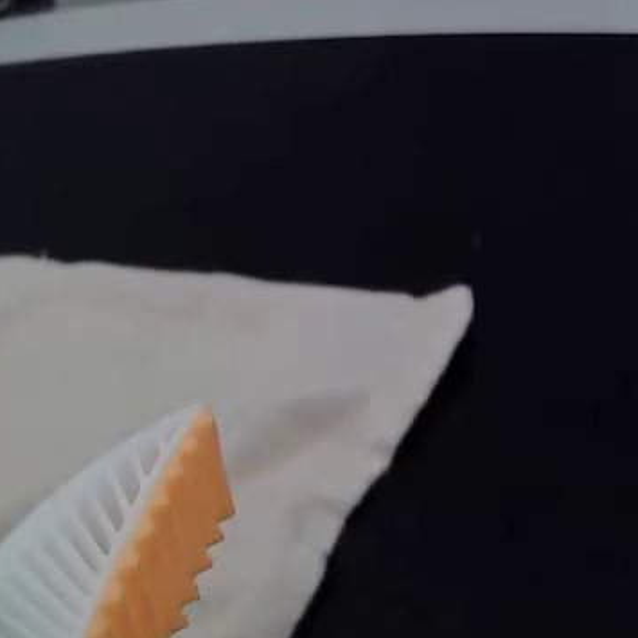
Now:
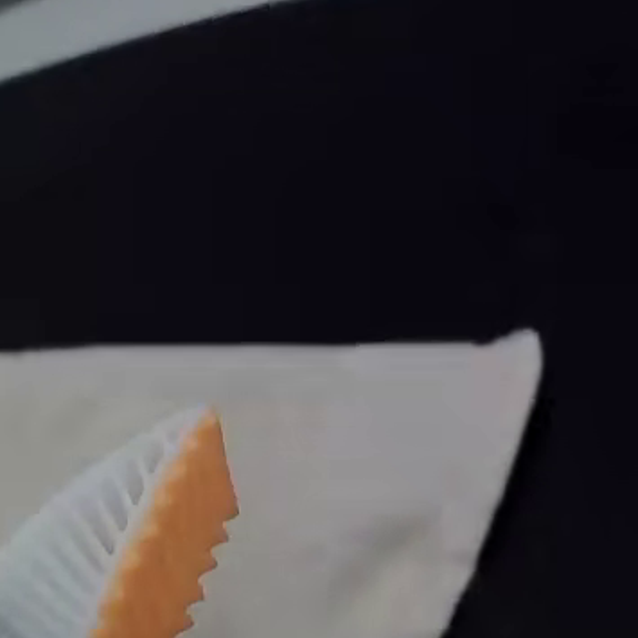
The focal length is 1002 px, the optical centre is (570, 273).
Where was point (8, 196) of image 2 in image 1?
out of view
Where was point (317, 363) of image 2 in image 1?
[259, 294]
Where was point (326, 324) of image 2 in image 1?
[270, 270]
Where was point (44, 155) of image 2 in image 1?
[13, 126]
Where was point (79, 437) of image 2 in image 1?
[16, 329]
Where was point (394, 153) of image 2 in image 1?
[348, 160]
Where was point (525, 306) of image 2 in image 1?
[459, 275]
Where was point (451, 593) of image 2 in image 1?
[367, 471]
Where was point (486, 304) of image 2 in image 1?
[422, 270]
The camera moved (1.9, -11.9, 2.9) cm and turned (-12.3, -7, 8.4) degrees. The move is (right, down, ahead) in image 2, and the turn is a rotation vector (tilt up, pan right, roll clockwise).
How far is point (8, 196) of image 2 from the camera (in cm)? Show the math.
Same point in image 1: out of view, so can't triangulate
Estimated depth ≈ 66.9 cm
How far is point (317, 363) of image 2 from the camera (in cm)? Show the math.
Same point in image 1: (259, 294)
Lens distortion: too large to triangulate
Estimated depth ≈ 46.4 cm
